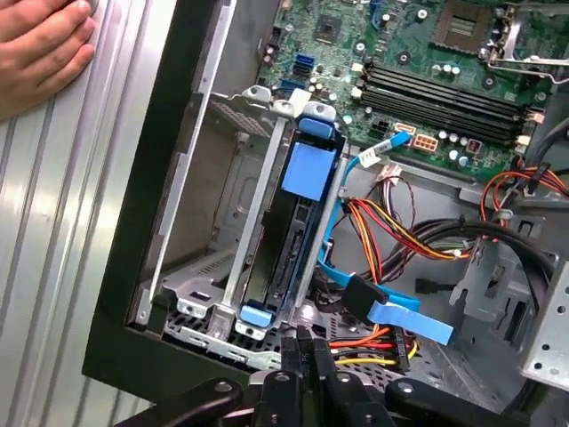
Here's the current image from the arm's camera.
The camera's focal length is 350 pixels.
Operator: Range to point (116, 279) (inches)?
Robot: 7 in
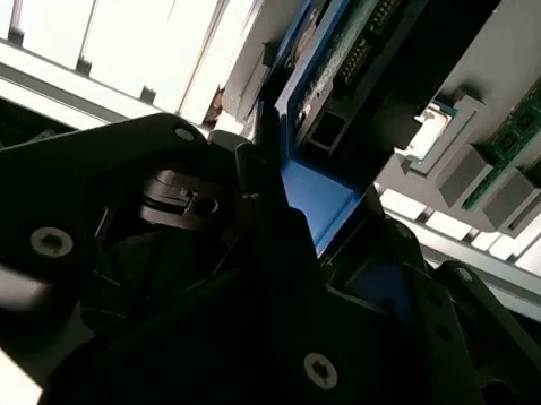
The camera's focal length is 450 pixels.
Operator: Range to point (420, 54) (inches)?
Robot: 4 in
